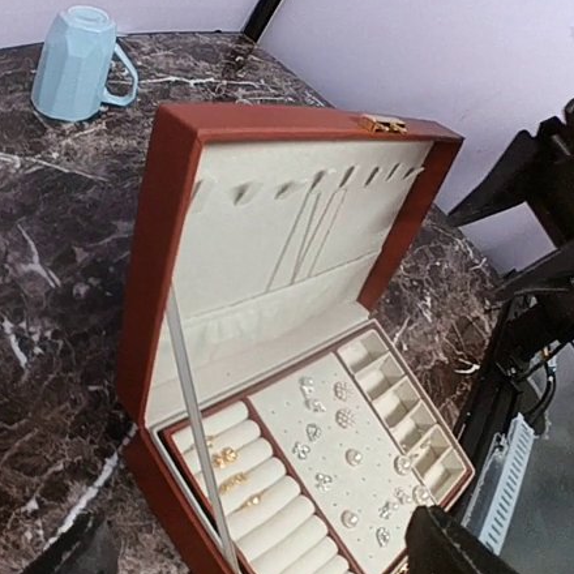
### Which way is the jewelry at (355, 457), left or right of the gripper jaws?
right

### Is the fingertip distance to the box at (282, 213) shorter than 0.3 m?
yes

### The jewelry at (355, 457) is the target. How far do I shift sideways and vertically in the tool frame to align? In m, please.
0.067 m right and 0.126 m down

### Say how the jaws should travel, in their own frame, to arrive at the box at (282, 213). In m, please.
0.012 m right, 0.034 m up and 0.167 m forward

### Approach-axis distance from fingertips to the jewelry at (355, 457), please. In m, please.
roughly 0.155 m

